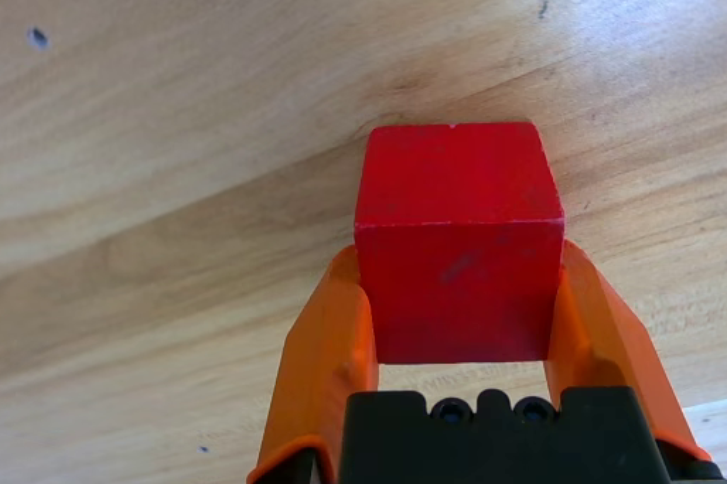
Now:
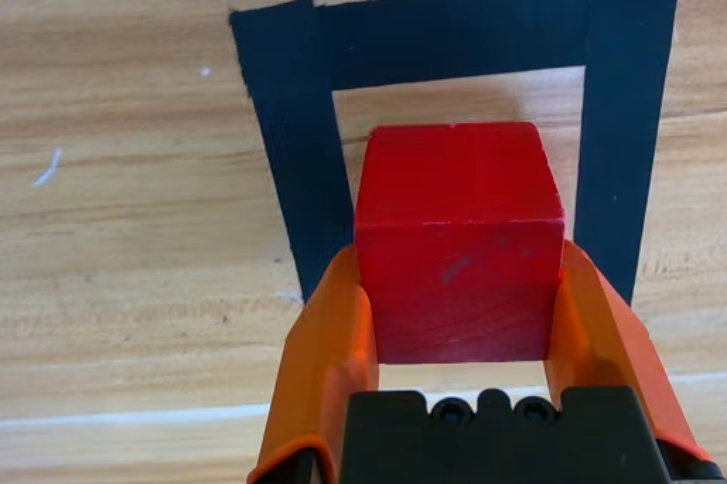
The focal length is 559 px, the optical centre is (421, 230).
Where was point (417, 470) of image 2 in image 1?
on the gripper
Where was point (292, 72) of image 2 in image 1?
out of view
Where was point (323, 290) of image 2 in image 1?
on the gripper
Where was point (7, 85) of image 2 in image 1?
out of view
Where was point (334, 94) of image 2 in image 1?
moved
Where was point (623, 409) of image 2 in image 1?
on the gripper
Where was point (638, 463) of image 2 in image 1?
on the gripper
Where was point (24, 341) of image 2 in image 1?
out of view
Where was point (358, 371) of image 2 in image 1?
on the gripper
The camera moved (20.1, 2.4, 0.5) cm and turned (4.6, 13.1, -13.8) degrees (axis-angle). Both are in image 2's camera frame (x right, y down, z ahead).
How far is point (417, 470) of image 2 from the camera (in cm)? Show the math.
Same point in image 1: it moves with the camera, so can't triangulate
Estimated depth ≈ 6.6 cm
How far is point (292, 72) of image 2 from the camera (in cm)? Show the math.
Same point in image 1: out of view, so can't triangulate
Estimated depth ≈ 13.5 cm
